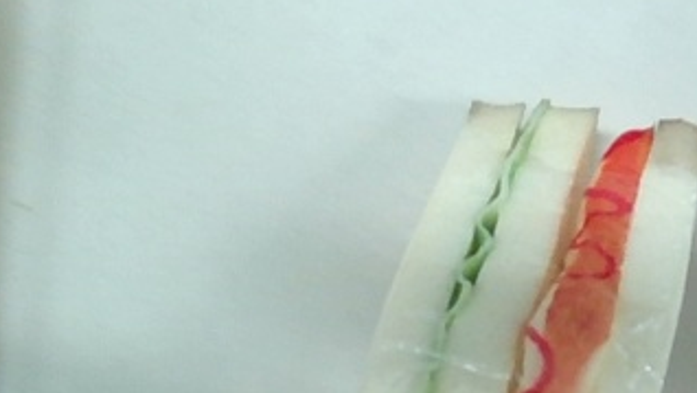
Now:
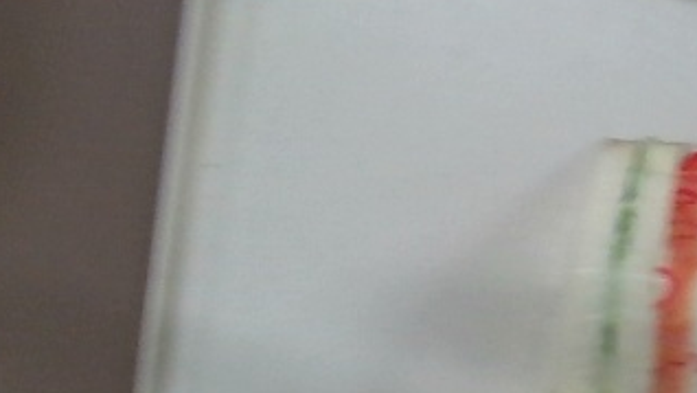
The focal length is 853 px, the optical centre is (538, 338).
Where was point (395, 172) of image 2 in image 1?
[275, 215]
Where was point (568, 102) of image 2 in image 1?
[528, 115]
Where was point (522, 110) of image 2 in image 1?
[460, 127]
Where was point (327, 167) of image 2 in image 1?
[176, 207]
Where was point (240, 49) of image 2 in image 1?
[38, 31]
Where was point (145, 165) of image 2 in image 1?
out of view
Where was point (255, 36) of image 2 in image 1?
[60, 11]
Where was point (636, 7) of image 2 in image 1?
out of view
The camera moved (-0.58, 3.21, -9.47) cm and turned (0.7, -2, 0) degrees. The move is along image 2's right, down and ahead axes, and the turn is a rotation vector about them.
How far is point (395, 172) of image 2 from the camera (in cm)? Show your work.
Same point in image 1: (275, 215)
Lens distortion: small
Corrected for the turn = (275, 215) rotated by (-0.7, 2, 0) degrees = (308, 227)
Disparity in x = 308 − 395 = -87 px
Pixels from centre = 308 − 538 = -230 px
Depth = (focal length × move right − pixels from centre × move ahead) / disparity = (853 × (-0.58) − (-230) × (-9.47)) / (-87) = (-494.74 − 2178.1) / (-87) = -2672.84 / (-87) = 30.7 cm
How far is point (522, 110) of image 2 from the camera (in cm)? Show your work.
Same point in image 1: (460, 127)
Lens distortion: small
Corrected for the turn = (460, 127) rotated by (-0.7, 2, 0) degrees = (490, 139)
Disparity in x = 490 − 522 = -32 px
Pixels from centre = 490 − 538 = -48 px
Depth = (focal length × move right − pixels from centre × move ahead) / disparity = (853 × (-0.58) − (-48) × (-9.47)) / (-32) = (-494.74 − 454.56) / (-32) = -949.3 / (-32) = 29.7 cm
